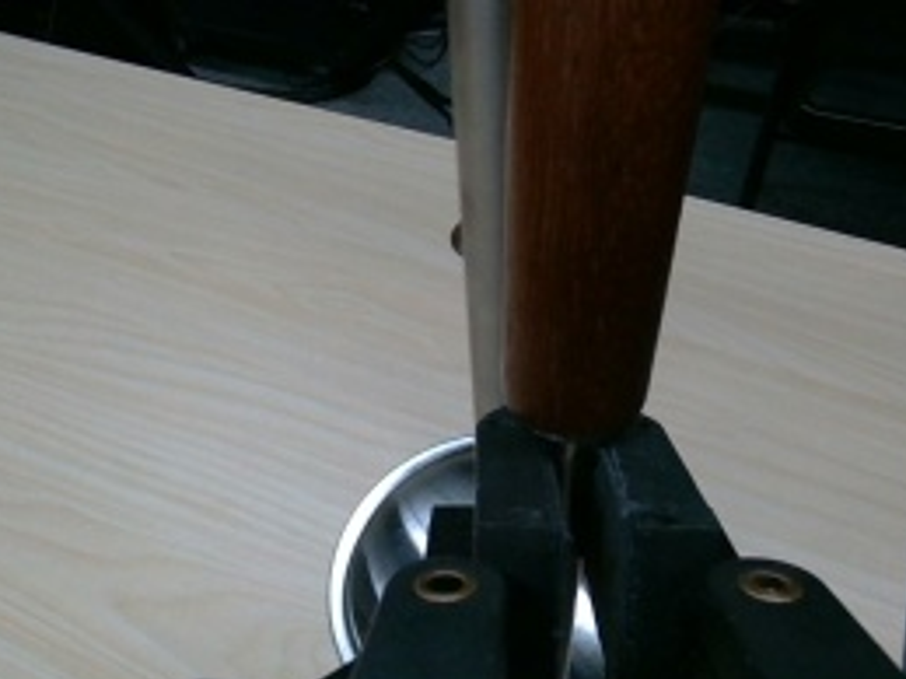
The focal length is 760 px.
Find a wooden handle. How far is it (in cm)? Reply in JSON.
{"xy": [606, 54], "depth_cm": 7.0}
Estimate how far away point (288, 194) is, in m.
0.481
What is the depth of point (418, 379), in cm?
38.6
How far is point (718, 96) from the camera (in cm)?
168.8
